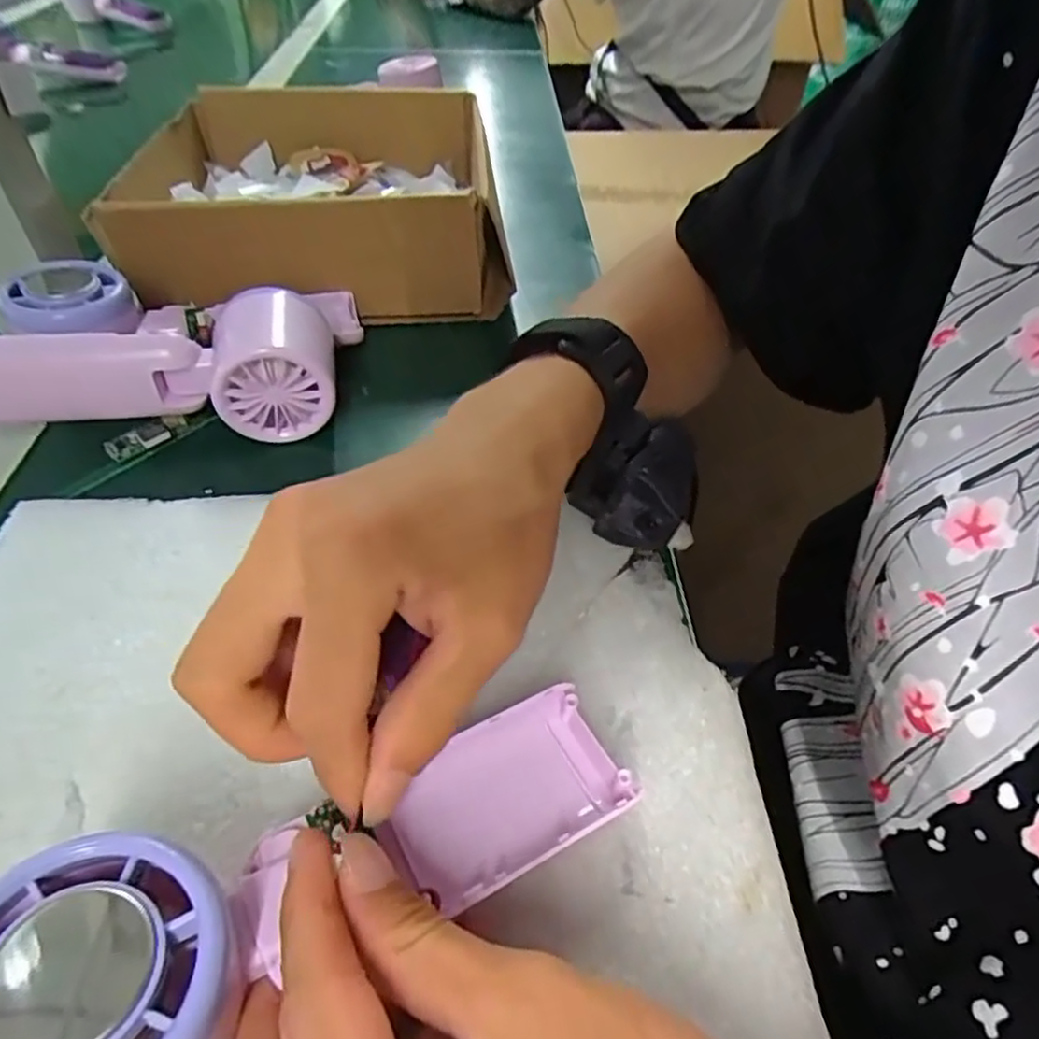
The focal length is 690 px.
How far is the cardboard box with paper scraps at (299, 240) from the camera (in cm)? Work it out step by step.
Endpoints: (85, 214), (501, 214)
Real span ≈ 27.6 cm
Span in pixels = 501 − 85 = 416 px
Distance = focal length × real span / span in pixels = 690 × 27.6 / 416 = 45.8 cm
